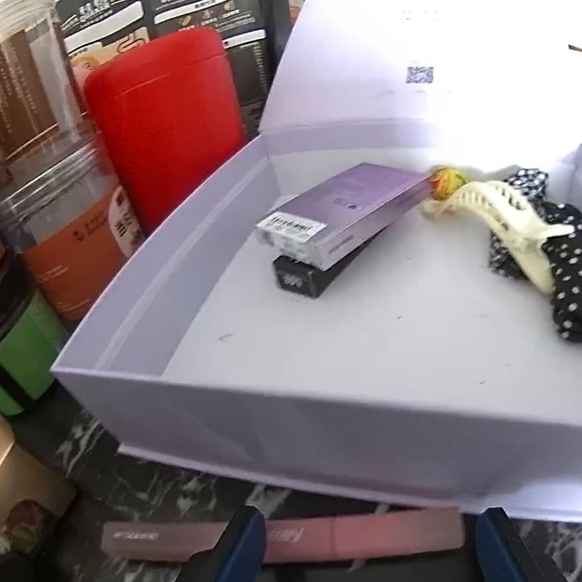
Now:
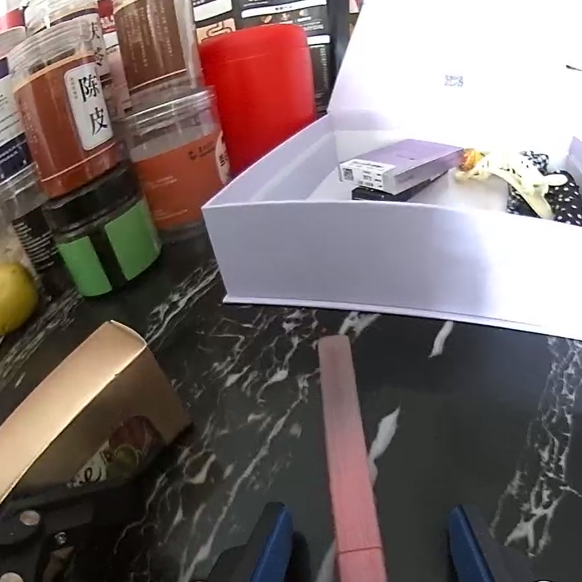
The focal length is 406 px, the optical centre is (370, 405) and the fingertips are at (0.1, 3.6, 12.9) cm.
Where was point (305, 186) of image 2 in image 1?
[218, 258]
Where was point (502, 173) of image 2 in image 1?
[484, 213]
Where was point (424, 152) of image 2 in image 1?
[373, 191]
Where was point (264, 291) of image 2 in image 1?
[155, 449]
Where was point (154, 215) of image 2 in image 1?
[56, 309]
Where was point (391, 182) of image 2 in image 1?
[319, 253]
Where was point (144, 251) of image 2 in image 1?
[45, 365]
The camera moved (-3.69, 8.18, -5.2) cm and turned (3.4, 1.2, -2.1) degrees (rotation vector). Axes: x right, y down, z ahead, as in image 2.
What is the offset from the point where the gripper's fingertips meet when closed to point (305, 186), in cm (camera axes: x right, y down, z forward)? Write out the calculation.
Same point in image 1: (218, 258)
Lens distortion: too large to triangulate
Depth ~ 27.1 cm
Right of the camera ~ -4.9 cm
Down from the camera ~ -16.5 cm
From the fingertips = (right, down, depth) - fingertips = (-4.9, -16.5, 27.1) - (0.1, 3.6, 12.9) = (-5.0, -20.1, 14.2) cm
Would closing now pinch that exact spot? no
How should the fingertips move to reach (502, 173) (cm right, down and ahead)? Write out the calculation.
Same point in image 1: (484, 213)
Lens distortion: too large to triangulate
Depth ~ 24.8 cm
Right of the camera ~ 9.6 cm
Down from the camera ~ -16.9 cm
From the fingertips = (right, down, depth) - fingertips = (9.6, -16.9, 24.8) - (0.1, 3.6, 12.9) = (9.5, -20.5, 11.9) cm
Would closing now pinch that exact spot? no
